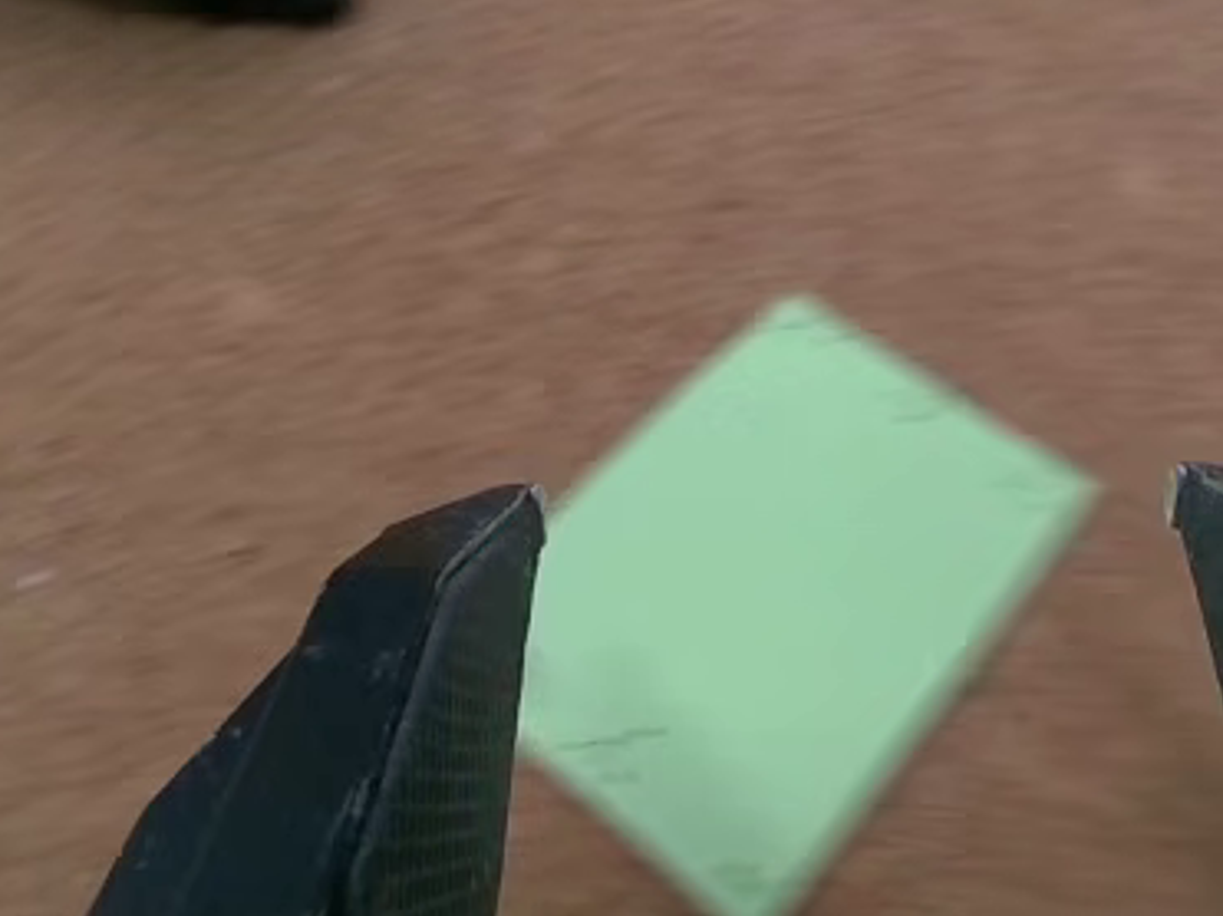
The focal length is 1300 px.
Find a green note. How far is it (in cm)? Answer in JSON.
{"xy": [779, 578], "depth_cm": 16.6}
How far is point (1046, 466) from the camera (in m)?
0.178
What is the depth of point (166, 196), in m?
0.201
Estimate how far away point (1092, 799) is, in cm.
15.0
